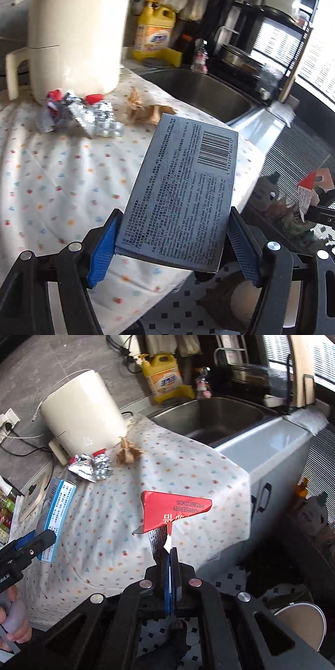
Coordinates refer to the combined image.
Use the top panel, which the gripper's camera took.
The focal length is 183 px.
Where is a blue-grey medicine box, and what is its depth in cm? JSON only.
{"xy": [186, 187], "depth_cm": 11.0}
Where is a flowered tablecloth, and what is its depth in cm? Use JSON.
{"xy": [25, 187], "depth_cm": 18.5}
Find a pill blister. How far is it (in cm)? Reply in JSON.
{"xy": [108, 128], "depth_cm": 26.6}
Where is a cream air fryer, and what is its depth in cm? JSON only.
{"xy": [75, 33], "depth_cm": 21.6}
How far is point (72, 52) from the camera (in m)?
0.238
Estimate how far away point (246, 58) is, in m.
0.543
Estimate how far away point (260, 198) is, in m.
0.898
